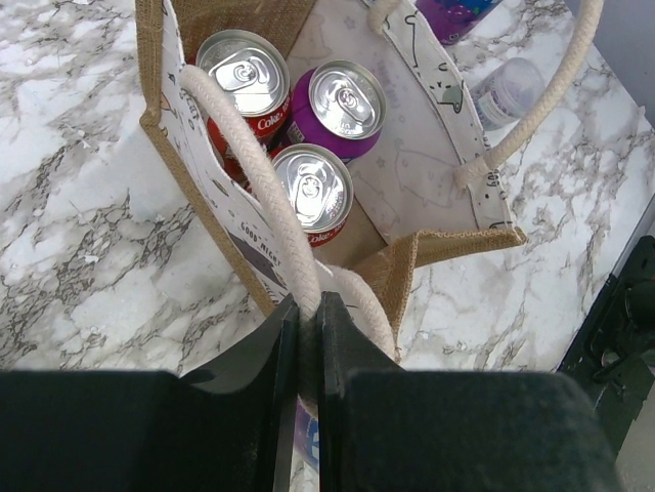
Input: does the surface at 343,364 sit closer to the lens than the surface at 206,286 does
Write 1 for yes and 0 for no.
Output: 1
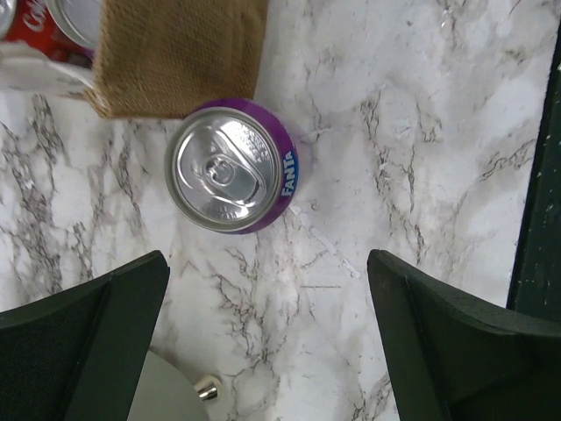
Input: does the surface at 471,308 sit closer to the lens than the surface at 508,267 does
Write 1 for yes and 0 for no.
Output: 1
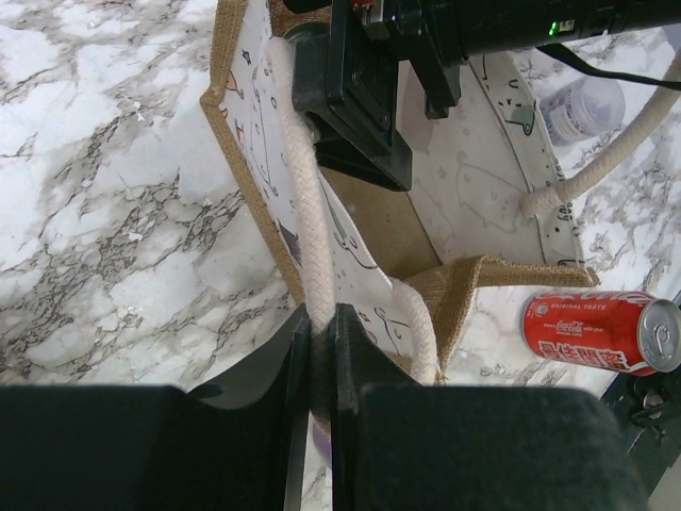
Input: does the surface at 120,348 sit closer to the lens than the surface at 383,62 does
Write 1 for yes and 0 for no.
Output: 0
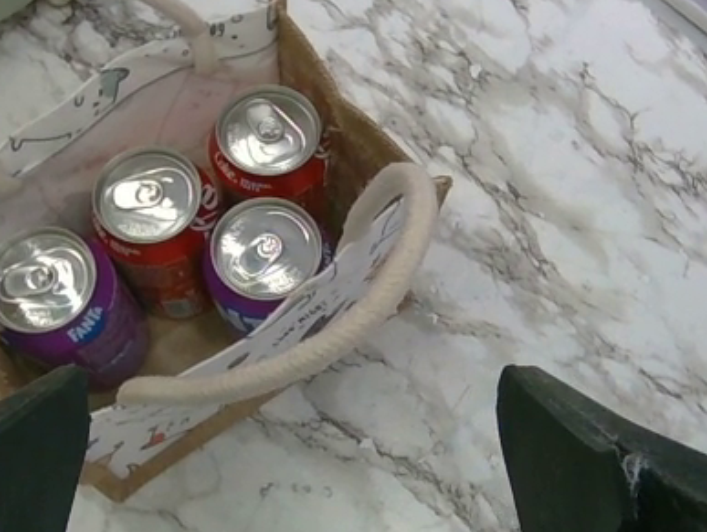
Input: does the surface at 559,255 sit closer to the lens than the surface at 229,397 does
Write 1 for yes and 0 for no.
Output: 0
